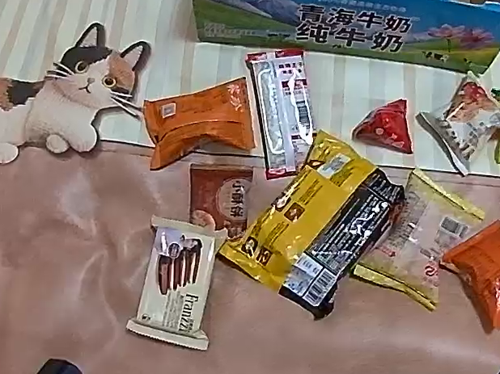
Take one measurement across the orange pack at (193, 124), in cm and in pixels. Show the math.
Physical span ≈ 11.1 cm
Edge pixels: (148, 133), (249, 113)
Span in the image = √((249 − 148)² + (133 − 113)²) = 103 px
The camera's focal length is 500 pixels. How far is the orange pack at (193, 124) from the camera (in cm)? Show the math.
Depth = focal length × physical span / span in the image = 500 × 11.1 / 103 = 53.9 cm
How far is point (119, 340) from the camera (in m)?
0.463
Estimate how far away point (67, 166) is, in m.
0.509
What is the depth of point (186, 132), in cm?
50.6
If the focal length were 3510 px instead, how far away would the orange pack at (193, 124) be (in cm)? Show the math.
Depth = focal length × physical span / span in the image = 3510 × 11.1 / 103 = 378.3 cm
